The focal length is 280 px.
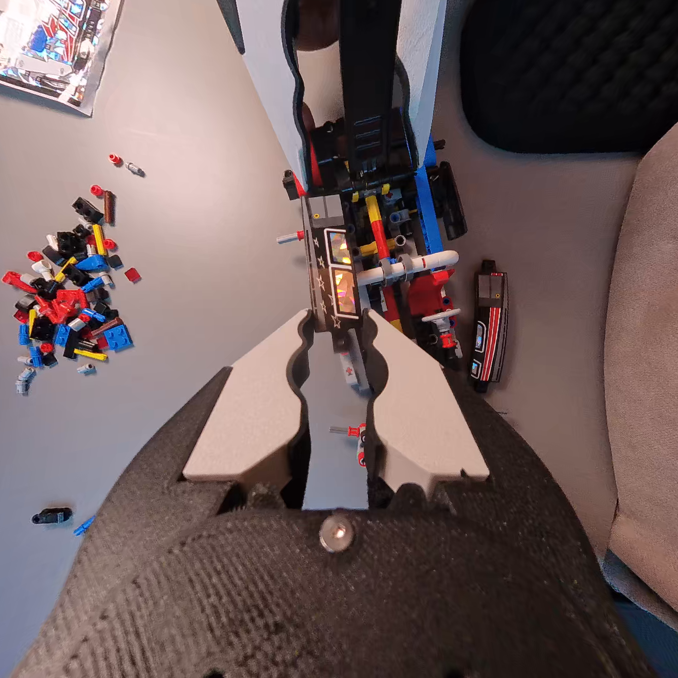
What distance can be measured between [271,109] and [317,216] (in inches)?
2.19

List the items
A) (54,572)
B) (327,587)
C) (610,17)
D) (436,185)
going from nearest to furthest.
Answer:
(327,587) → (436,185) → (610,17) → (54,572)

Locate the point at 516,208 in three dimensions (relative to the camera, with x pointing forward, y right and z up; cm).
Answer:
(22.3, 13.9, 10.3)

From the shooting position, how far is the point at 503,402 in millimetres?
227

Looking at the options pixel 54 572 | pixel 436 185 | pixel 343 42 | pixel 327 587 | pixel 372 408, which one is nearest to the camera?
pixel 327 587

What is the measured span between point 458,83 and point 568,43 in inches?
2.86

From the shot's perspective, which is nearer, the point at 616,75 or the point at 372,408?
the point at 372,408

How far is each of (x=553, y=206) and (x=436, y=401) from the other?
233 millimetres

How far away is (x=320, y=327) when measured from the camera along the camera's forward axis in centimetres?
14.0

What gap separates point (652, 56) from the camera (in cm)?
19.9

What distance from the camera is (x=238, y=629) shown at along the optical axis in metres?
0.040

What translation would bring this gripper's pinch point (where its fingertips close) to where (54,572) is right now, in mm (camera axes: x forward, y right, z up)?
(76, -229, -202)

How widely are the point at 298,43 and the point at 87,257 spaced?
0.692ft

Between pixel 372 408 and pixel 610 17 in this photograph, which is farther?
pixel 610 17

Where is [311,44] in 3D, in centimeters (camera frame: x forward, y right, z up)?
(17.7, -1.7, 18.3)

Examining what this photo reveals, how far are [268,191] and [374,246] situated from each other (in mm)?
105

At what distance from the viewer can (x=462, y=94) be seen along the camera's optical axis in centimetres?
22.0

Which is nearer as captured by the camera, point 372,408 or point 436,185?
point 372,408

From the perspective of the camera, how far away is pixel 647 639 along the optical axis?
11.24 inches

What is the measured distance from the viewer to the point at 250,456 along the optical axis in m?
0.067

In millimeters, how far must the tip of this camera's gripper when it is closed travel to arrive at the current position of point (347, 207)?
74

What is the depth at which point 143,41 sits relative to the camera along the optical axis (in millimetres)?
219

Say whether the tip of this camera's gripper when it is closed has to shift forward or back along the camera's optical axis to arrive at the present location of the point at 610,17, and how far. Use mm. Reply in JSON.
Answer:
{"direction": "forward", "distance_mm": 46}

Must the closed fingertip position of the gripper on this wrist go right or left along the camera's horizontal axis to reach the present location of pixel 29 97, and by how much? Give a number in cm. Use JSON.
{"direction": "left", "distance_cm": 23.9}

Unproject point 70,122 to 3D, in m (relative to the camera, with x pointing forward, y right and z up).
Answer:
(0.220, -0.208, 0.168)

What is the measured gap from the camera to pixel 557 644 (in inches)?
1.54

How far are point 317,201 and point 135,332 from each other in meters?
0.179
